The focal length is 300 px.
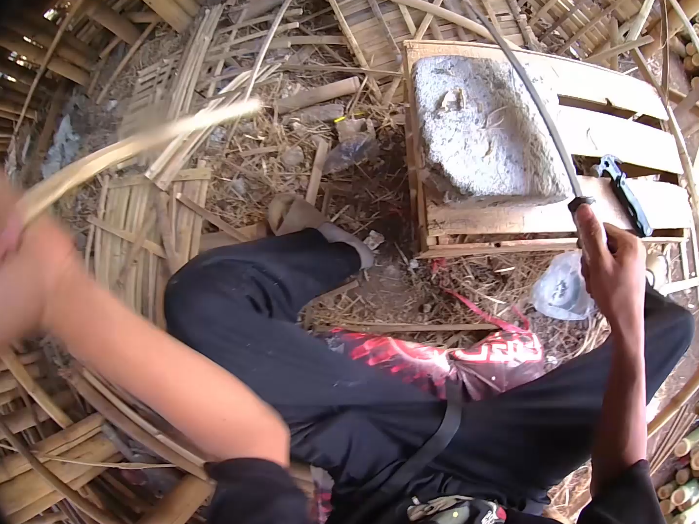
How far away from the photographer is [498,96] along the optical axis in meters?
0.289

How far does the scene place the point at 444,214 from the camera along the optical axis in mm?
382

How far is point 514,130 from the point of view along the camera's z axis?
0.287 m

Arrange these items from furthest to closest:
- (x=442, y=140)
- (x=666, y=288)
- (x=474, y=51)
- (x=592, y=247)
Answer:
(x=666, y=288) → (x=474, y=51) → (x=442, y=140) → (x=592, y=247)

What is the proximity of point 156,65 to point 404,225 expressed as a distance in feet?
3.928

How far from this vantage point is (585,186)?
13.87 inches

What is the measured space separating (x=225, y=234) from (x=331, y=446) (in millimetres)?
604

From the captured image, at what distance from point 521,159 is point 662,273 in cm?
80.1

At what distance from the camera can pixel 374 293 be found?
747 mm

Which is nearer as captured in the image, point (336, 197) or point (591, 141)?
point (591, 141)

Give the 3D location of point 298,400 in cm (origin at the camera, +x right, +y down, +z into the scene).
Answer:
(-6.1, 15.3, 30.8)

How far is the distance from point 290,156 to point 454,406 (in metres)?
0.703

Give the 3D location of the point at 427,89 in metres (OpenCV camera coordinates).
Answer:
(0.085, -0.205, 0.303)

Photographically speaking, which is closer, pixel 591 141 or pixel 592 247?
pixel 592 247

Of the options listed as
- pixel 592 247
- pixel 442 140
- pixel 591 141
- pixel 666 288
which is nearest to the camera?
pixel 592 247

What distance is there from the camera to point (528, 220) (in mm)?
367

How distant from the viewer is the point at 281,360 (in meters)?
0.302

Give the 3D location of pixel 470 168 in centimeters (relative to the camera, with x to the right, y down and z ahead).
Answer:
(12.8, -10.3, 29.3)

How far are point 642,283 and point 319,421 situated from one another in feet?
1.275

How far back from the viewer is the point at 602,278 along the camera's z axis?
0.212 m

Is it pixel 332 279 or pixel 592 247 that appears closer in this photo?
pixel 592 247

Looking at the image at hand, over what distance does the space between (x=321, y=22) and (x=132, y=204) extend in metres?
0.839

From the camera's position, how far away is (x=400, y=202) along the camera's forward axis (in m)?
0.726
